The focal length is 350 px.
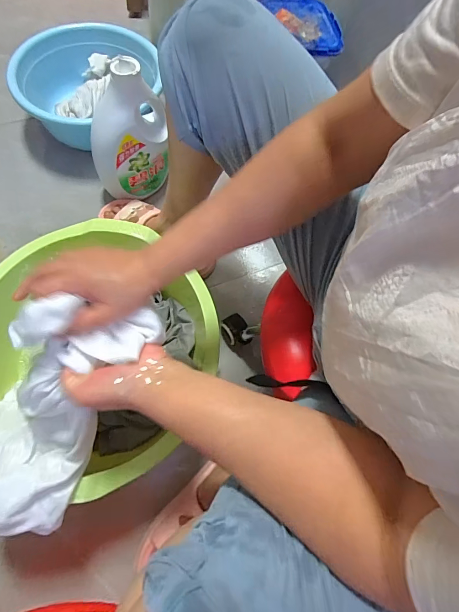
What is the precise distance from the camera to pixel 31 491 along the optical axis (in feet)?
1.327

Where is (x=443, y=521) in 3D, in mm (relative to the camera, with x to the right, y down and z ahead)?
(111, 111, 222)

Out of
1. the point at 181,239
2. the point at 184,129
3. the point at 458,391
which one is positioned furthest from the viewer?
the point at 184,129

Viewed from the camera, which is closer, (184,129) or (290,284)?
(184,129)

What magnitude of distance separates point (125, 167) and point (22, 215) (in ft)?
0.903

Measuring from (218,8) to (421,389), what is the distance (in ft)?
1.226

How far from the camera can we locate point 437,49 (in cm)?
19.1

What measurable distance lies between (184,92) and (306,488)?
394mm

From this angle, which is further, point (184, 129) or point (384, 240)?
point (184, 129)

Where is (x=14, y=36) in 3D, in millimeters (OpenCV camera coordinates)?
(-647, -811, 857)

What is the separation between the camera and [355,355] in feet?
0.776

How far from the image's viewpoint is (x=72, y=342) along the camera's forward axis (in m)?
0.351

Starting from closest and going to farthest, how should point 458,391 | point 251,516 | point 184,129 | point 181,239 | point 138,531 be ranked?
point 458,391
point 251,516
point 181,239
point 184,129
point 138,531

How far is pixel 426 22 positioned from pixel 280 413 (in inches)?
11.54

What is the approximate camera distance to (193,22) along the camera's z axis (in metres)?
0.309

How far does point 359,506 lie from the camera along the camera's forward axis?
26.4cm

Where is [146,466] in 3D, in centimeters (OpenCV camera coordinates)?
(-11.1, 19.8, 47.4)

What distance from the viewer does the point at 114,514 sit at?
61.7cm

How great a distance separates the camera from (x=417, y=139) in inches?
7.92

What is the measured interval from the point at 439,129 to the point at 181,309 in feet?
1.590

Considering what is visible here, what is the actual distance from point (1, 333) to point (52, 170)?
421mm

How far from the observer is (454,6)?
0.595ft

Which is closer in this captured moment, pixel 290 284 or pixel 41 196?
pixel 290 284
